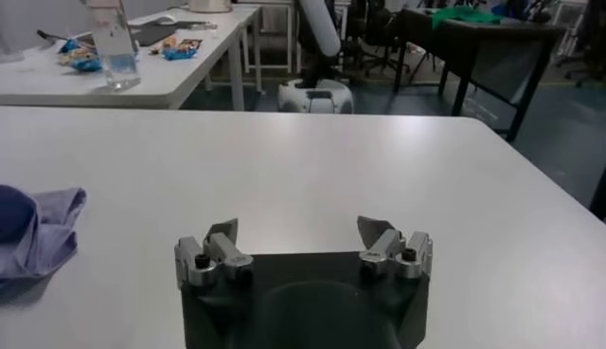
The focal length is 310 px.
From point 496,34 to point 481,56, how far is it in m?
0.517

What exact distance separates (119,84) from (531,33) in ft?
7.423

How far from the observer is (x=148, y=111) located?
0.581 m

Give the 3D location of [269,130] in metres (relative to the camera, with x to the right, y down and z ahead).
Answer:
(-0.062, -0.079, 0.525)

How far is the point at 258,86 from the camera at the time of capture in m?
3.108

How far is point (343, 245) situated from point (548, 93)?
409.6 centimetres

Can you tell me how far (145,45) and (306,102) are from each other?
1251mm

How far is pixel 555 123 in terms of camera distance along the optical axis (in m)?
2.671

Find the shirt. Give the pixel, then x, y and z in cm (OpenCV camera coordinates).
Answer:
(33, 232), at (-25.8, 5.2, 29.4)

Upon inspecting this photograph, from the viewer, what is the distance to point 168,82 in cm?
72.5

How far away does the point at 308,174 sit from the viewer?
16.30 inches

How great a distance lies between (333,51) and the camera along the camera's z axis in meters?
2.178

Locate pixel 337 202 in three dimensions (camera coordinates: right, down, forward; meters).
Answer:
(0.036, 0.028, 0.367)

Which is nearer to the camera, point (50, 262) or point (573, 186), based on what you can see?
point (50, 262)

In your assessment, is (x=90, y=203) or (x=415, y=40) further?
(x=415, y=40)

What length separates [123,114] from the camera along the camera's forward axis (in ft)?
1.870

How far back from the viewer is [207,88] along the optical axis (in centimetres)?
305.7

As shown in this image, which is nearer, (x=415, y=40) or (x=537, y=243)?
(x=537, y=243)
